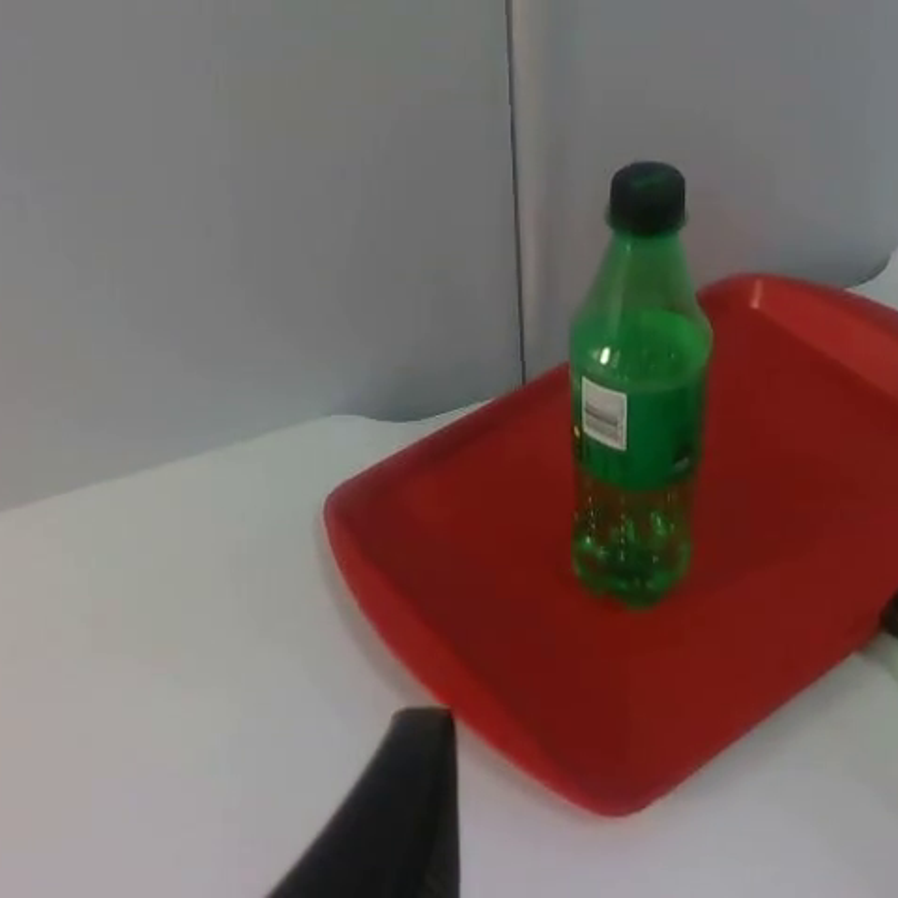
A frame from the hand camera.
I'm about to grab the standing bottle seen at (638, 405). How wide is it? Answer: 2.3 inches
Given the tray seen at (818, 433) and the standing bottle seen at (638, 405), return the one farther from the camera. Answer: The tray
